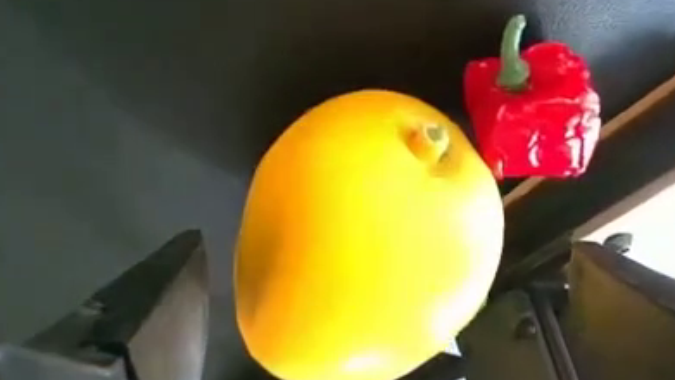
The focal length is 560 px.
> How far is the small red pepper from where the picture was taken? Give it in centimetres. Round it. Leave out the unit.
11
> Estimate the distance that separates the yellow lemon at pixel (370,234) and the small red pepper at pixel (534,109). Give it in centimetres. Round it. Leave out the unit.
4
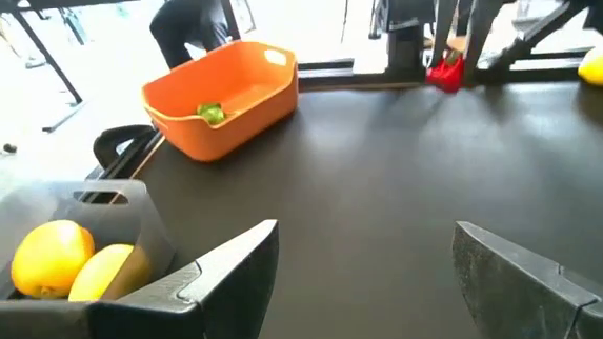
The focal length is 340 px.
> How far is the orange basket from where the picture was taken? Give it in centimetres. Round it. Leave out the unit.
54
